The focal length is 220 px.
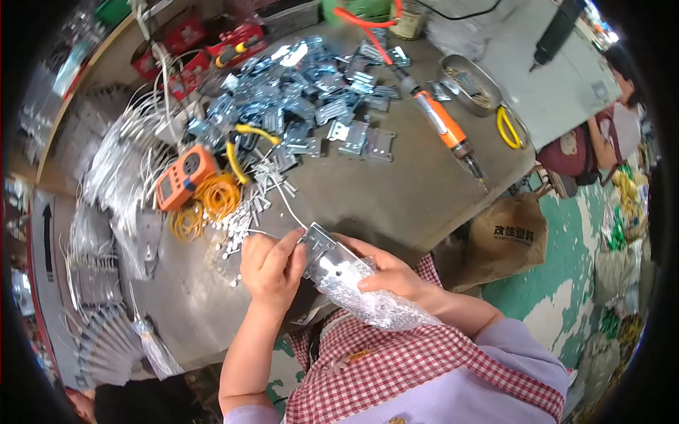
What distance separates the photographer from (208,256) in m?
0.339

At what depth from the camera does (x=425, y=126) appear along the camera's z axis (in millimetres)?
356

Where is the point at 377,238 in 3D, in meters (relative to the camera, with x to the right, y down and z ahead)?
(0.066, 0.041, 0.334)

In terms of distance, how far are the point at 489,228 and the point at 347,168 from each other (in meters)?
0.973

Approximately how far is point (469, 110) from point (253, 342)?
55.4 centimetres

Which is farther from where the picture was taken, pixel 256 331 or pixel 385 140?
pixel 385 140

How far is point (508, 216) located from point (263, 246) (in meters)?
1.195

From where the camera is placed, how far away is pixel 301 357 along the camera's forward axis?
0.394 meters

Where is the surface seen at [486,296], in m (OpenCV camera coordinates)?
(0.903, 0.505, 0.983)

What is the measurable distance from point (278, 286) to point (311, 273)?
0.052m

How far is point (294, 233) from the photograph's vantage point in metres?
0.233

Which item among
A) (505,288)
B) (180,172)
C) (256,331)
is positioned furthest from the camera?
(505,288)

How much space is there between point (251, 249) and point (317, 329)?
0.267 metres

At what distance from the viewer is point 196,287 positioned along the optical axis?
32.3 cm

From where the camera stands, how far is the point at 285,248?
219 mm

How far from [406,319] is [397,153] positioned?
258 mm

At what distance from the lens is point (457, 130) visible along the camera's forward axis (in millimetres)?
319

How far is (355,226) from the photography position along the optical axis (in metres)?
0.337

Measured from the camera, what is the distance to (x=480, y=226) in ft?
3.144

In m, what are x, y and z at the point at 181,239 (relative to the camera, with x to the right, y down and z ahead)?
(-0.288, 0.051, 0.332)

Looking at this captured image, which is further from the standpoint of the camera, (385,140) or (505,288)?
(505,288)

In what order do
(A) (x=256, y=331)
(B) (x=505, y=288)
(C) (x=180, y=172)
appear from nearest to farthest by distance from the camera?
1. (A) (x=256, y=331)
2. (C) (x=180, y=172)
3. (B) (x=505, y=288)
